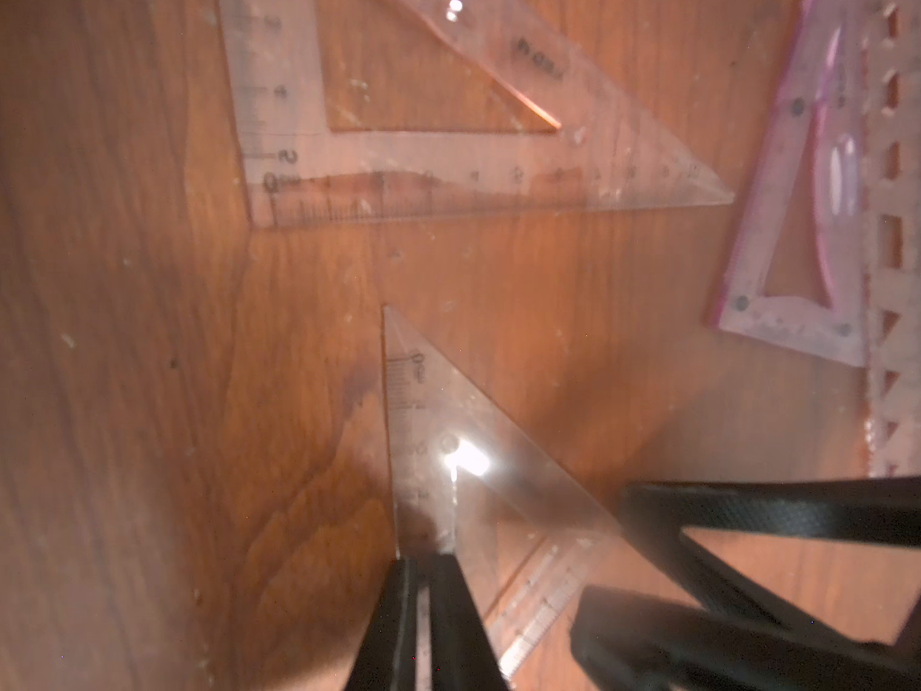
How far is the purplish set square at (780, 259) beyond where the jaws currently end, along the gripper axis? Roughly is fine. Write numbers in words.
two inches
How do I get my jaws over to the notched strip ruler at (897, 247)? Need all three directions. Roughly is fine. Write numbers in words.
six inches right, then two inches up, then three inches forward
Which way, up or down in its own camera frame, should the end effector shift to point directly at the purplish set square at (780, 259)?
up
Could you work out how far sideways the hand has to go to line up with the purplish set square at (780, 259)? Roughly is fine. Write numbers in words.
four inches right
